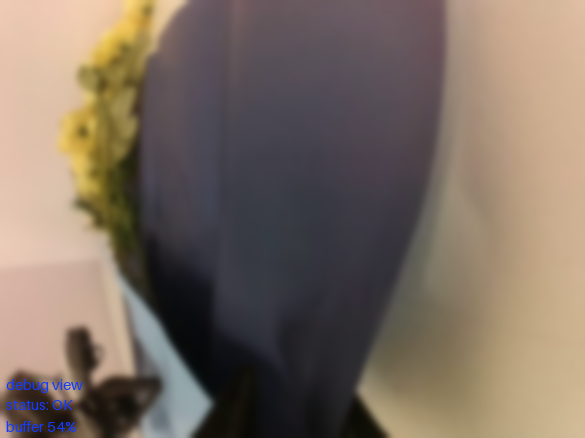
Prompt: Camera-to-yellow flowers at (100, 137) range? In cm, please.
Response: The depth is 29.8 cm.

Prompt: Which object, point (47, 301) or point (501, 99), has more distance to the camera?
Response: Point (47, 301) is further.

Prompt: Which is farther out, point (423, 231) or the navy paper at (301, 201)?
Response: That would be the navy paper at (301, 201).

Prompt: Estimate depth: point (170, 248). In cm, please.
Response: About 23.3 cm from the camera.

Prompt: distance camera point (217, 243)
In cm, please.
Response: Looks like 16.5 cm.

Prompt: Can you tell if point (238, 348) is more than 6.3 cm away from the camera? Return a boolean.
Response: true

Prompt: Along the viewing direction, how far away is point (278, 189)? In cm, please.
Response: I'd estimate 11.7 cm.

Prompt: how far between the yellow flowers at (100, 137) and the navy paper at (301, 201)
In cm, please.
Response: The distance is about 29.5 cm.

